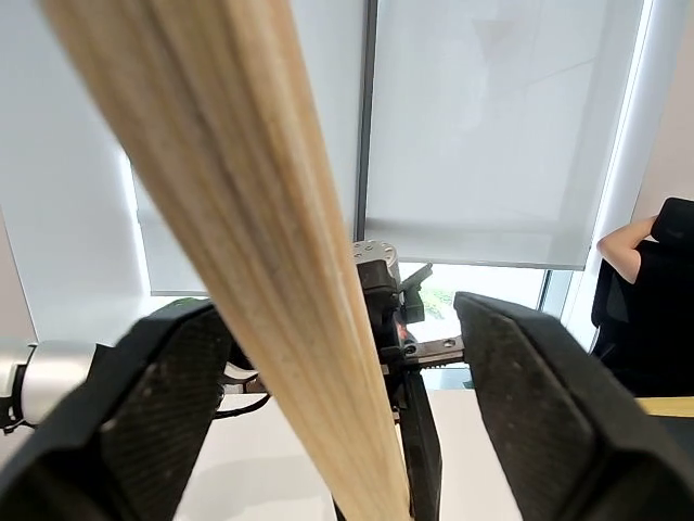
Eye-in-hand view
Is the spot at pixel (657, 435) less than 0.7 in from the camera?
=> no
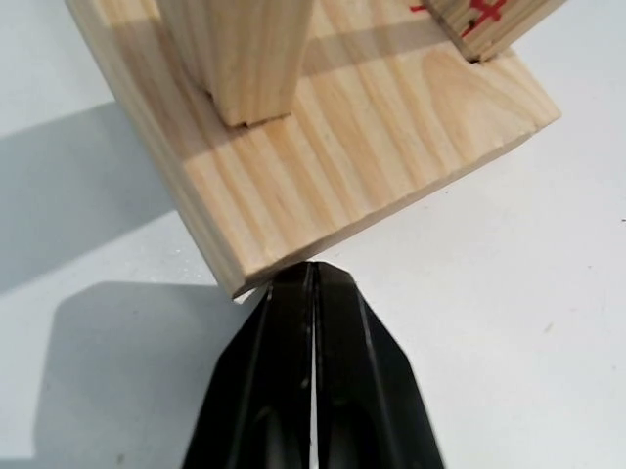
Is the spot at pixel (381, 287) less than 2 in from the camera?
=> no
